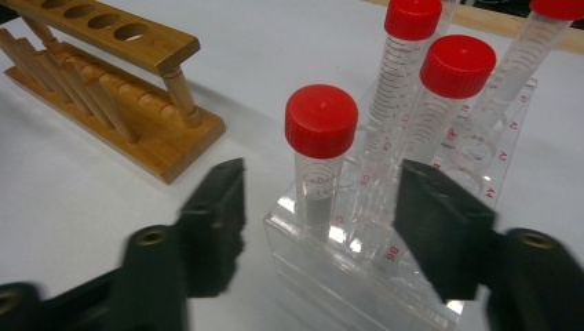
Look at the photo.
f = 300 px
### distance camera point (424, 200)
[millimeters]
79mm from the camera.

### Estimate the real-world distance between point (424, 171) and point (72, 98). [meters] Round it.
They're about 0.27m apart.

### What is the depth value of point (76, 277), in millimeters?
Around 186mm.

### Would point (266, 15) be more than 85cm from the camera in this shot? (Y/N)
N

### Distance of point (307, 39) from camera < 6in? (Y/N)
N

